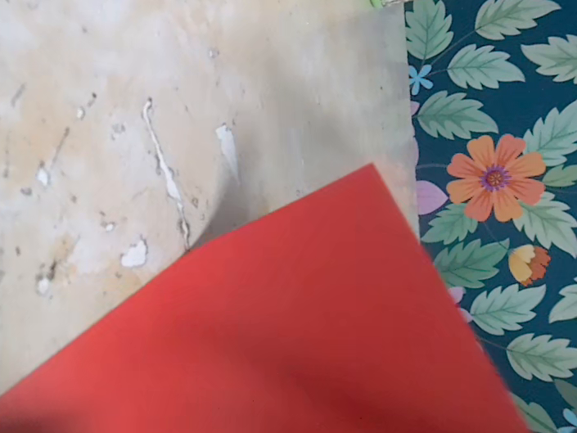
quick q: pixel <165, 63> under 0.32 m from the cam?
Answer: Yep.
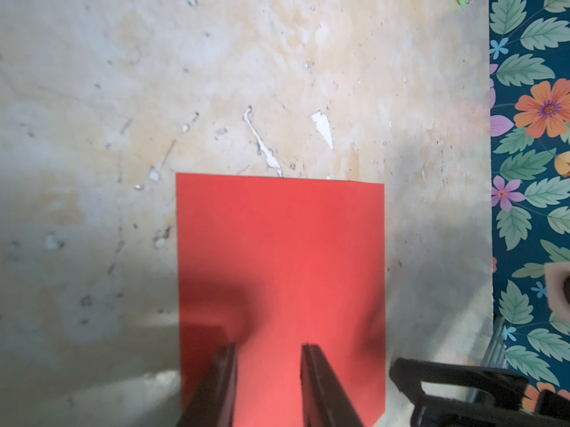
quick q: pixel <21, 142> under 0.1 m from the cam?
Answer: Yep.
